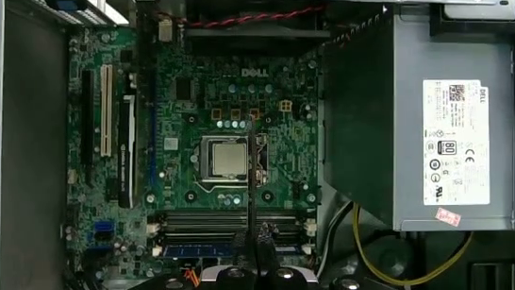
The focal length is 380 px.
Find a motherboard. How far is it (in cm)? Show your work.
Pixel: (160, 154)
Edges: (67, 153), (316, 158)
Size in pixels = √((316 − 67)² + (158 − 153)²) = 249 px
True size ≈ 24.3 cm
Distance from the camera = focal length × true size / size in pixels = 380 × 24.3 / 249 = 37.1 cm
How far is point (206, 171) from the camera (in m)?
0.36
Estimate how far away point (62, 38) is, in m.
0.35
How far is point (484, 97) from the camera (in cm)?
23.2
